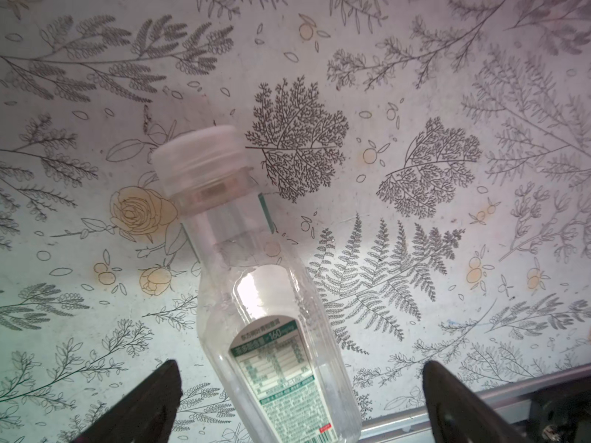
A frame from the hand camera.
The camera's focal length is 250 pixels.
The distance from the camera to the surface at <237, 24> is 13.3 cm.
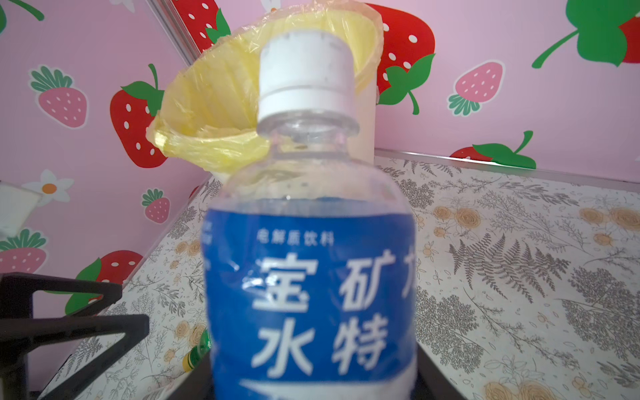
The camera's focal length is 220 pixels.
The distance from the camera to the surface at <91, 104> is 45.2 cm.
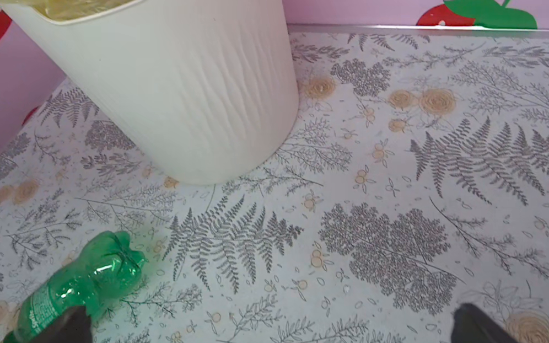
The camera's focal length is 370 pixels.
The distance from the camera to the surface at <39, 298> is 36.8 cm.
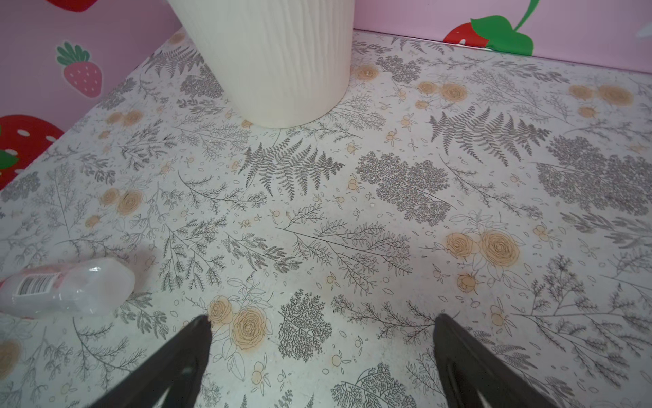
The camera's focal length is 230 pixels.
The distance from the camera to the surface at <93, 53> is 48.3 cm.
